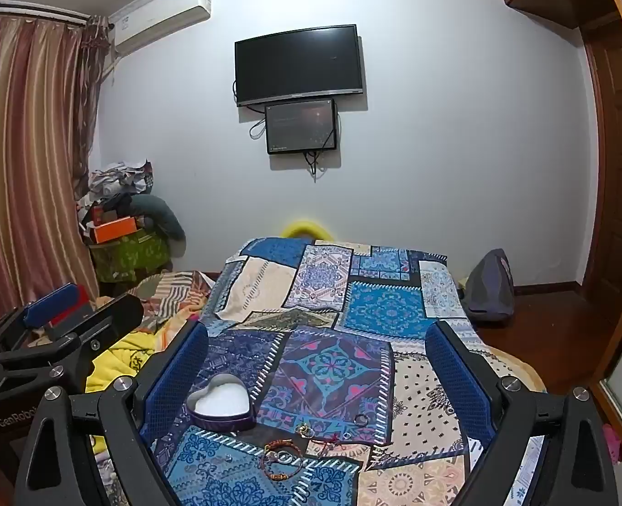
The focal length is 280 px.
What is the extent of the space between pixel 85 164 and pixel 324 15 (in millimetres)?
2030

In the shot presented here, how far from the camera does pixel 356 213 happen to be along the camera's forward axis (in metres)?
1.612

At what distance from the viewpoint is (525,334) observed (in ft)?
4.028

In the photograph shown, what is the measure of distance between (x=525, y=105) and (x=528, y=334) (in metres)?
1.380

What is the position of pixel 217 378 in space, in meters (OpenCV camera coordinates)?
(-0.147, 0.197, 0.397)

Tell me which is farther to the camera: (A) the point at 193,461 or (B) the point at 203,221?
(B) the point at 203,221

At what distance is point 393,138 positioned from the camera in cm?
142.8

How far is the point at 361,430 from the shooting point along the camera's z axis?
1.129 feet

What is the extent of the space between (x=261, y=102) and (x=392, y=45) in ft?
2.722

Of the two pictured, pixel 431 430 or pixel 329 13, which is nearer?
pixel 431 430

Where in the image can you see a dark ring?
(361, 419)

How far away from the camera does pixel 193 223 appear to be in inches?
71.00

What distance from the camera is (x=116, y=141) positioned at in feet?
5.563

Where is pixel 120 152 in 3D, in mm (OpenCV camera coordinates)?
(-1479, -770, 1721)

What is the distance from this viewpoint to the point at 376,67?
130.3 cm

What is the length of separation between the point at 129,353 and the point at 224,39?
1795mm

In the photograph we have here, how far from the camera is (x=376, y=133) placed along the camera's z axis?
4.708 feet

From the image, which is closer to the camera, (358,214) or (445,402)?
(445,402)
